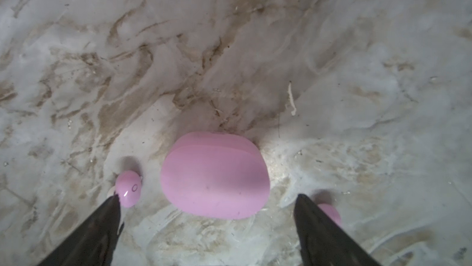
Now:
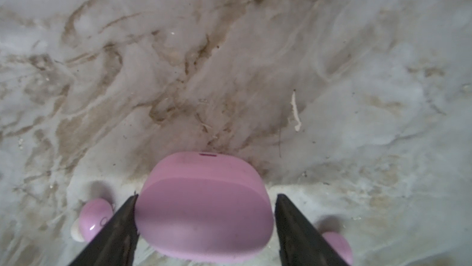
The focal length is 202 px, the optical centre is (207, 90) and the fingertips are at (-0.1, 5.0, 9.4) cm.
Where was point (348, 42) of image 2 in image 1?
[333, 42]
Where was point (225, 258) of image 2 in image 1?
[231, 214]
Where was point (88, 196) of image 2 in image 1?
[121, 169]
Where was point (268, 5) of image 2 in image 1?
[268, 14]
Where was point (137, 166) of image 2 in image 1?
[162, 144]
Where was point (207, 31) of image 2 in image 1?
[220, 34]
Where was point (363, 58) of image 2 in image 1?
[346, 55]
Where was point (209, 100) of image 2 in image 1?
[221, 89]
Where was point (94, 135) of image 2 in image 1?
[128, 117]
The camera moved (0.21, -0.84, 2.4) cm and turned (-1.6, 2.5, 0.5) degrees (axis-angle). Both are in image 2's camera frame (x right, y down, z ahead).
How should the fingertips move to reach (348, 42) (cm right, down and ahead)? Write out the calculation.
Same point in image 1: (333, 42)
Lens distortion: small
Without the rotation = (333, 42) rotated by (1.6, -2.5, -0.5) degrees = (321, 36)
Parallax in x = 321 − 348 = -27 px
Pixels from centre = 321 − 207 = 114 px
Depth = (focal length × move right − pixels from centre × move ahead) ÷ parallax = (202 × 0.21 − 114 × 2.4) ÷ (-27) = (42.42 − 273.6) ÷ (-27) = -231.18 ÷ (-27) = 8.6 cm
Right of the camera = (x − centre x) × depth ÷ focal length = (348 − 207) × 8.6 ÷ 202 = 6.0 cm
Down from the camera = (y − centre y) × depth ÷ focal length = (42 − 90) × 8.6 ÷ 202 = -2.0 cm
From the fingertips = (right, down, depth) − fingertips = (6.0, -2.0, 8.6) − (-0.1, 5.0, 9.4) = (6.1, -7.0, -0.8) cm
Between the fingers? no
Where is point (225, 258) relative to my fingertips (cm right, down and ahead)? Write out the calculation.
Same point in image 1: (231, 214)
Lens distortion: small
Without the rotation = (231, 214) rotated by (1.6, -2.5, -0.5) degrees = (223, 206)
Parallax in y = 206 − 258 = -52 px
Pixels from centre = 206 − 90 = 116 px
Depth = (focal length × move down − pixels from centre × move ahead) ÷ parallax = (202 × (-0.84) − 116 × 2.4) ÷ (-52) = (-169.68 − 278.4) ÷ (-52) = -448.08 ÷ (-52) = 8.6 cm
Right of the camera ≈ 0.8 cm
Down from the camera ≈ 6.7 cm
From the fingertips = (right, down, depth) − fingertips = (0.8, 6.7, 8.6) − (-0.1, 5.0, 9.4) = (0.9, 1.7, -0.8) cm
Between the fingers? maybe
